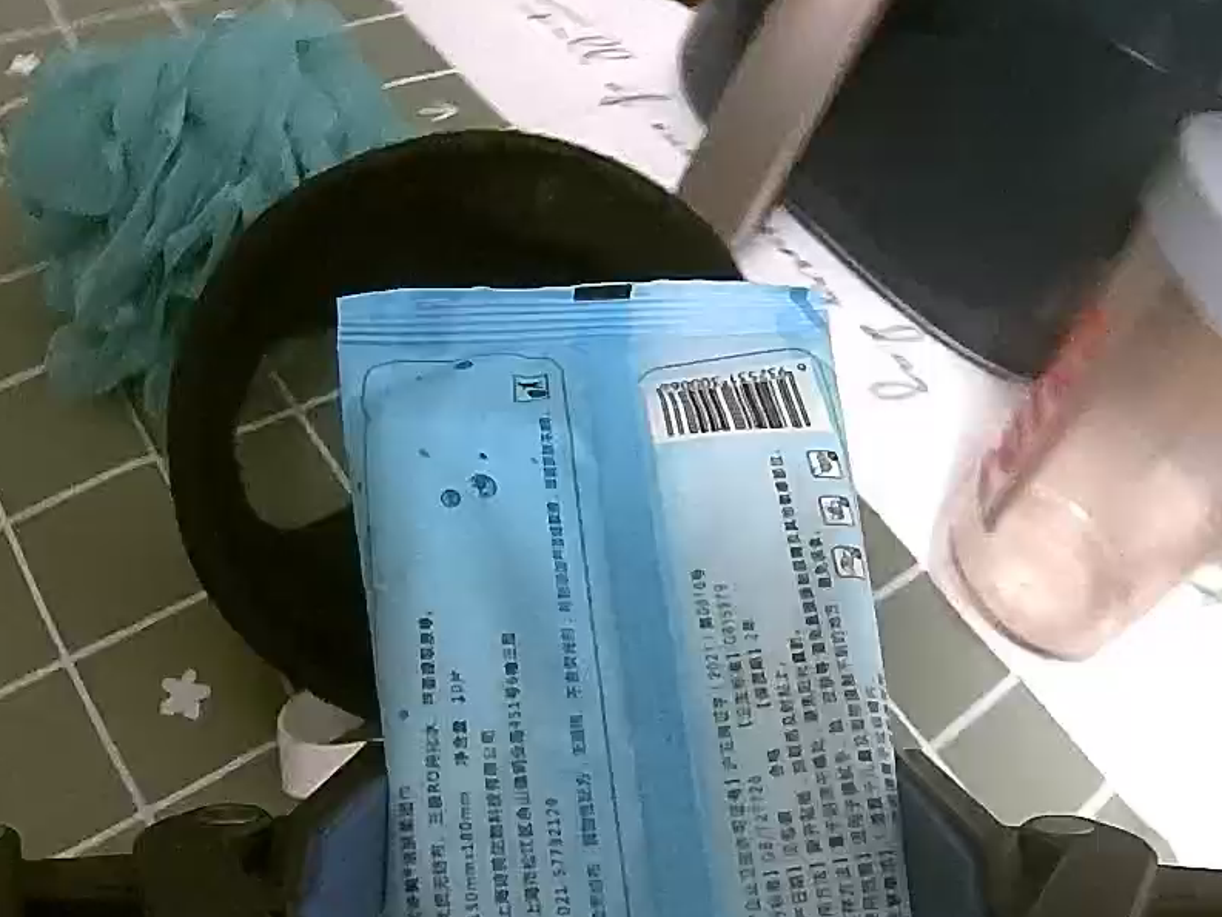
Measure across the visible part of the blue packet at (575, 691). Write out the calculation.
Real size ≈ 5.9 cm
Endpoints: (380, 700), (882, 679)
Size in the image = √((882 - 380)² + (700 - 679)²) = 502 px
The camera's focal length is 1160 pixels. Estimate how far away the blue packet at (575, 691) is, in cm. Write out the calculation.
Depth = focal length · real size / size in the image = 1160 · 5.9 / 502 = 13.6 cm
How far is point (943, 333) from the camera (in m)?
0.431
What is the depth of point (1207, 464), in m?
0.273
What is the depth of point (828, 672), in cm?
13.4
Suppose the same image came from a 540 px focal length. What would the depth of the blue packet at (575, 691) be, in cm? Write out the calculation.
Depth = focal length · real size / size in the image = 540 · 5.9 / 502 = 6.3 cm
